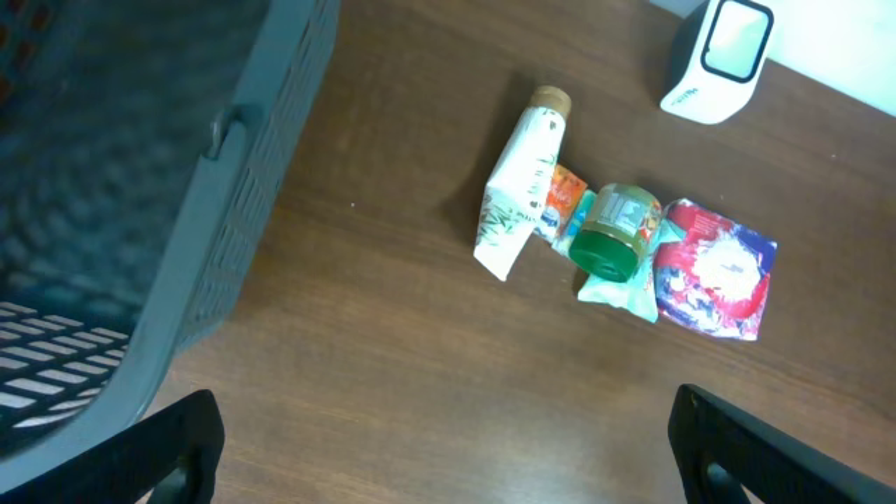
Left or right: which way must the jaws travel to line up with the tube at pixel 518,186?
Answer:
Right, judging by the image.
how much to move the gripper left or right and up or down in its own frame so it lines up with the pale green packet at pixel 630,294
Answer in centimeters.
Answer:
It's 19.2 centimeters right and 17.9 centimeters down in the gripper's frame.
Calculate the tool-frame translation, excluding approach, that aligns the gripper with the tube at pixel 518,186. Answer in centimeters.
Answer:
The in-plane displacement from the gripper axis to the tube at pixel 518,186 amounts to 7.1 centimeters right and 7.5 centimeters down.
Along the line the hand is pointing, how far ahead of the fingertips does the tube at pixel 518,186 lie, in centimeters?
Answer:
It's 38.5 centimeters.
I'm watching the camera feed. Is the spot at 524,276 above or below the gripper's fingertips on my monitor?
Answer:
In the photo, the spot at 524,276 is above the gripper's fingertips.
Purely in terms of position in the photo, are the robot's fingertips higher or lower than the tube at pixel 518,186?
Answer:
In the photo, the robot's fingertips appear lower than the tube at pixel 518,186.
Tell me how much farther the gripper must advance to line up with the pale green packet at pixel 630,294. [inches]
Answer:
Around 13.5 inches forward.
